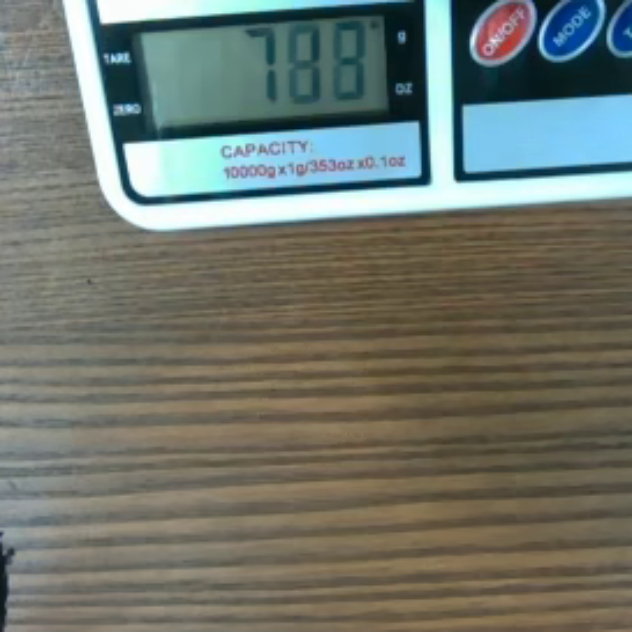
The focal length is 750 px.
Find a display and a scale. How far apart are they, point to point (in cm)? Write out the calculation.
Display: at (267, 72), depth ≈ 15.7 cm
Scale: at (380, 45), depth ≈ 15.6 cm
Difference across the image ≈ 2.4 cm
Depth difference = 15.7 − 15.6 = 0.1 cm
Total distance = √(difference across the image² + depth difference²) = √(2.4² + 0.1²) = 2.4 cm
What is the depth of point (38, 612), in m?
0.215
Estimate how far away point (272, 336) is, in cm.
19.4
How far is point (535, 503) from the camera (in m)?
0.208
